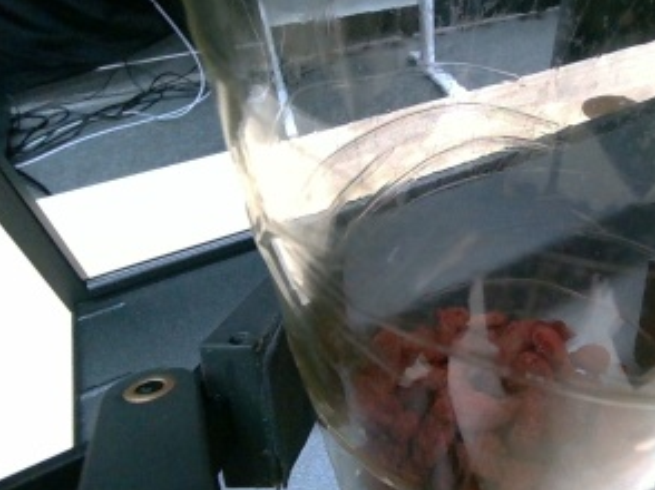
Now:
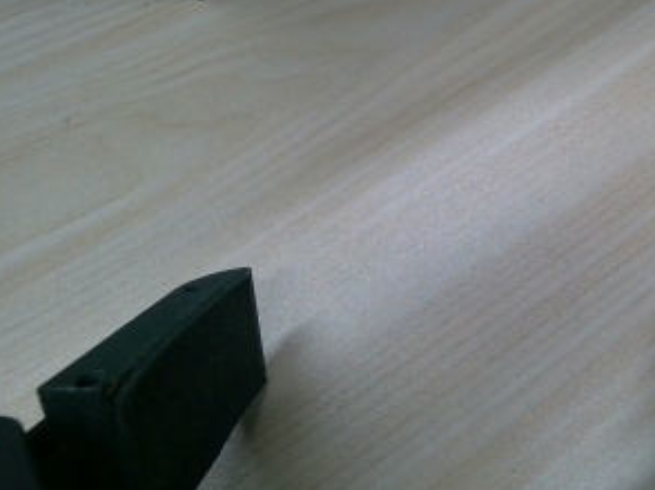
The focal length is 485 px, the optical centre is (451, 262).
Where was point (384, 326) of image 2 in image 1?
out of view
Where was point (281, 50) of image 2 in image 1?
out of view
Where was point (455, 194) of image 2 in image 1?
out of view
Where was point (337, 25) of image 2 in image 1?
out of view
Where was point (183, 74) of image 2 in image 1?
out of view
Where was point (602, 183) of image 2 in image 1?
out of view
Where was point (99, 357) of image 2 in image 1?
on the gripper
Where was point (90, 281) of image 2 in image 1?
out of view
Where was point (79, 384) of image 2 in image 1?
on the gripper
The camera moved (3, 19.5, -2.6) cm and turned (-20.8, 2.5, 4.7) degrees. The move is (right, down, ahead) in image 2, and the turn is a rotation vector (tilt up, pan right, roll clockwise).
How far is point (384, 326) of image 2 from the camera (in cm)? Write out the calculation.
Same point in image 1: out of view, so can't triangulate
Depth ≈ 10.7 cm
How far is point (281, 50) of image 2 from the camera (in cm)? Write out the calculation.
Same point in image 1: out of view, so can't triangulate
Depth ≈ 14.2 cm
